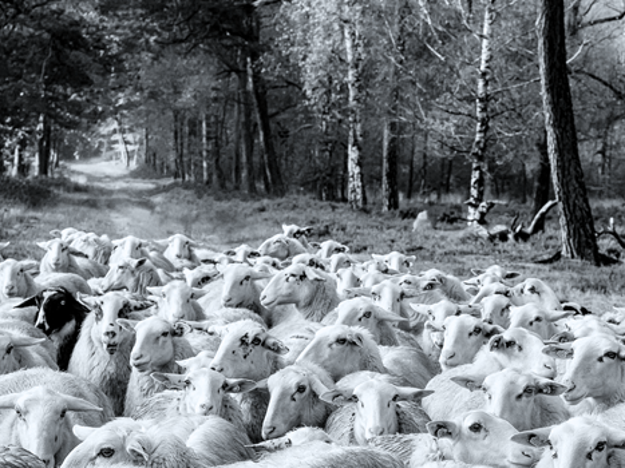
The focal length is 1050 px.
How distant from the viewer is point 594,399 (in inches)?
265

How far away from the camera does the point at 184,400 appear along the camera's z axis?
6.52m

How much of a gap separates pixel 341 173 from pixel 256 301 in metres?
38.3

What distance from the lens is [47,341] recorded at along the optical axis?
825 cm

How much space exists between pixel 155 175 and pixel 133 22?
4237 centimetres

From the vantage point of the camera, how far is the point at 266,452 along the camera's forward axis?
5.62 metres

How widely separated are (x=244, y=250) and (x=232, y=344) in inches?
264

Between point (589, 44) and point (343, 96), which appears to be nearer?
point (589, 44)

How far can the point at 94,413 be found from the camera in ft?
20.9

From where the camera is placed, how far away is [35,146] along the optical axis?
63.6m

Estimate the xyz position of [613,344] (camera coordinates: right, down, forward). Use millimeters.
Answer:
(1983, 731, 6771)

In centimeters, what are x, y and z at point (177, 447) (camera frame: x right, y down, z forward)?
(-66, 106, 536)

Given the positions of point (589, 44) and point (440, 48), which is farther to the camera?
point (440, 48)

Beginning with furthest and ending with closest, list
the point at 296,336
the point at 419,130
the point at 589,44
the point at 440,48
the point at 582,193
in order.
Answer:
the point at 419,130
the point at 440,48
the point at 589,44
the point at 582,193
the point at 296,336

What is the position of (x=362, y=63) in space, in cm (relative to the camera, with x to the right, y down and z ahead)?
(136, -463, 2869)

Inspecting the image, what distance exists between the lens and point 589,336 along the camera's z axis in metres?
6.94

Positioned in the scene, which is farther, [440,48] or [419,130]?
[419,130]

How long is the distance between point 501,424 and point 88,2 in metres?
27.3

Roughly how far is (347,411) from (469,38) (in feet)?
69.1

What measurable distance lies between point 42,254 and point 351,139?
14.1m

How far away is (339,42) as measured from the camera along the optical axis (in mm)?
30578

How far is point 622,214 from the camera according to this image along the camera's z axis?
28.2m

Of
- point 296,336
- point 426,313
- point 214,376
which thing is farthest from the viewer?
point 426,313
